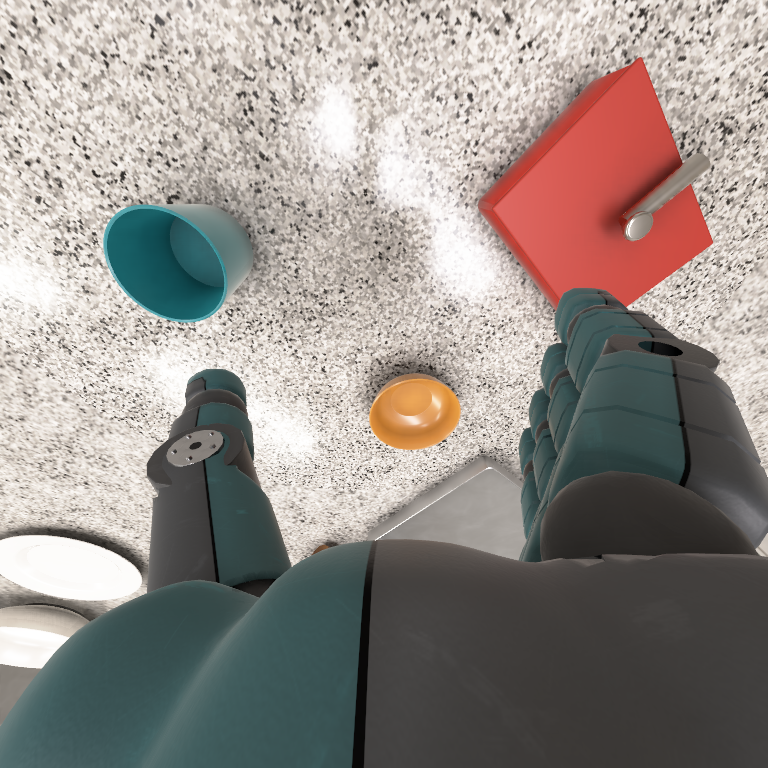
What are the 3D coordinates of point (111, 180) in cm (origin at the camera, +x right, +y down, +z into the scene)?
(-25.2, -18.8, 28.5)

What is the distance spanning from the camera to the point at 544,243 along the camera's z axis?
0.28 m

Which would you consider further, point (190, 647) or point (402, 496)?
point (402, 496)

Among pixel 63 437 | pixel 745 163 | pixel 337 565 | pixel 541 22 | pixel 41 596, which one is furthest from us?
pixel 41 596

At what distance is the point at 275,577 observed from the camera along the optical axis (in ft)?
0.26

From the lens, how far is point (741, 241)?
344 mm

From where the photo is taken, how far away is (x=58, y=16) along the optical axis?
0.752ft

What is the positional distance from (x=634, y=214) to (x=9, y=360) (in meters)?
0.68

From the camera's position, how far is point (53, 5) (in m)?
0.23

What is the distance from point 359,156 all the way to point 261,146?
0.09 m

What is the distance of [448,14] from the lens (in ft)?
0.78

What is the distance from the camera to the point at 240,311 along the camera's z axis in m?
0.36

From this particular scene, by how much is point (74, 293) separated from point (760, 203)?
74.2cm

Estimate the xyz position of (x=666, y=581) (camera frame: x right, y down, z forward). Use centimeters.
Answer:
(3.0, 2.1, 3.2)

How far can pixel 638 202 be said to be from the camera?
256 mm

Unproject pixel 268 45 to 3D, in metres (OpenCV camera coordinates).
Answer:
(-0.091, -0.267, 0.243)

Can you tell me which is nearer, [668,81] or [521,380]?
[668,81]

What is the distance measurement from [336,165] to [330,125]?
0.095ft

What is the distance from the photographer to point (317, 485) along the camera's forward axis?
1.762ft

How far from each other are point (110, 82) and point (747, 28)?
0.52m

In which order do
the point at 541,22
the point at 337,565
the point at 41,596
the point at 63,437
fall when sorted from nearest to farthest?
the point at 337,565
the point at 541,22
the point at 63,437
the point at 41,596

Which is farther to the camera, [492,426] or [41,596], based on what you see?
[41,596]

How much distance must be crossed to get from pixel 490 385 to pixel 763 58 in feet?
1.22
